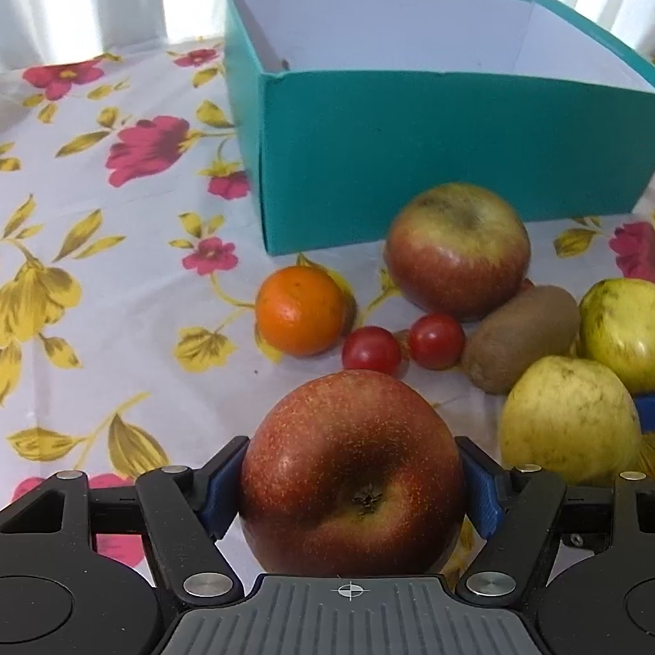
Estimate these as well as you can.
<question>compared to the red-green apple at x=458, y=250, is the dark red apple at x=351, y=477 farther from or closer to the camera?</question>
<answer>closer</answer>
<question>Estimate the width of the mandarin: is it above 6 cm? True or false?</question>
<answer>false</answer>
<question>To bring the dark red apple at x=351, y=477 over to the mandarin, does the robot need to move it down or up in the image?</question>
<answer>up</answer>
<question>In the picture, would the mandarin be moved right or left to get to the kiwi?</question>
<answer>right</answer>
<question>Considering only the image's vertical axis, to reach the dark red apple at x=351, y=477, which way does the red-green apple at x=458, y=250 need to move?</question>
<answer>down</answer>
